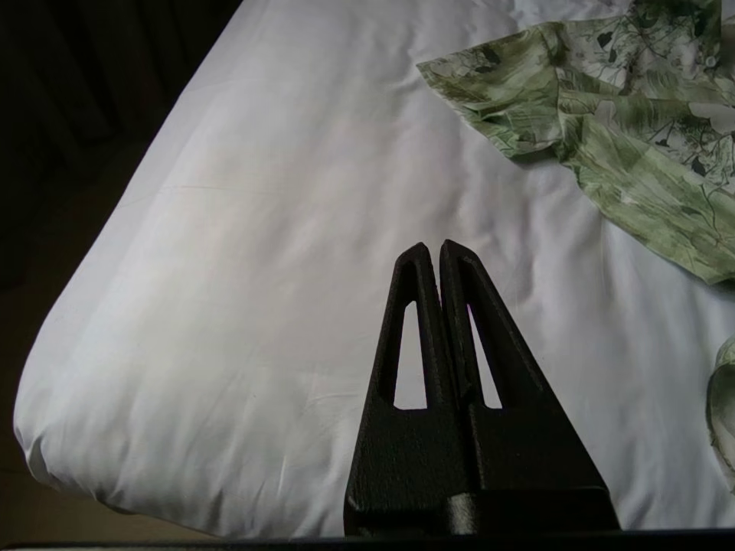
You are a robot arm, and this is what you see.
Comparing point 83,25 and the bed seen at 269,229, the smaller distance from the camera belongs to the bed seen at 269,229.
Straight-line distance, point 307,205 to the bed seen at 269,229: 38 millimetres.
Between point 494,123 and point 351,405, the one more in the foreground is point 351,405.
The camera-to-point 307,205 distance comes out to 377 millimetres.
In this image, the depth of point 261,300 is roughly 320 millimetres.
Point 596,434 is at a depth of 303 millimetres.
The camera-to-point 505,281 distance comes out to 361 millimetres.
